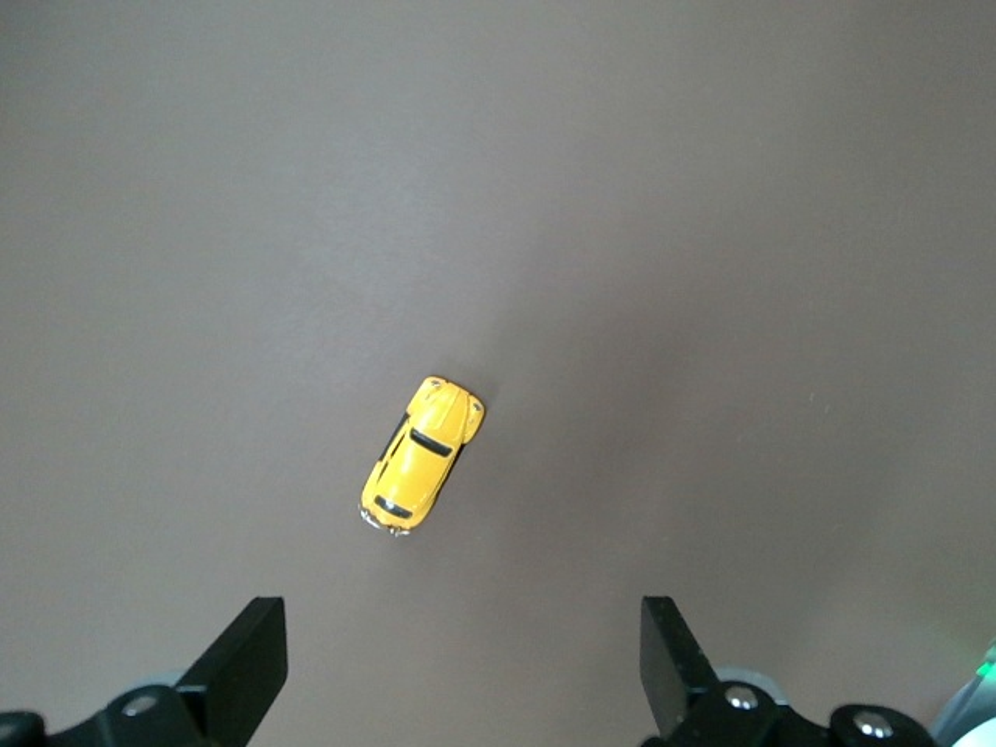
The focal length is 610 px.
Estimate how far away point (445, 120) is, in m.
0.391
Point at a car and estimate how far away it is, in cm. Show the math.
Position in the image: (420, 456)
Edges: (378, 527), (461, 386)
Size in pixels = √((461 - 378)² + (527 - 386)²) = 164 px
True size ≈ 11.2 cm
Distance from the camera = focal length · true size / size in pixels = 610 · 11.2 / 164 = 41.7 cm
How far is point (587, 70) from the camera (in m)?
0.394
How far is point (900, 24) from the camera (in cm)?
40.6
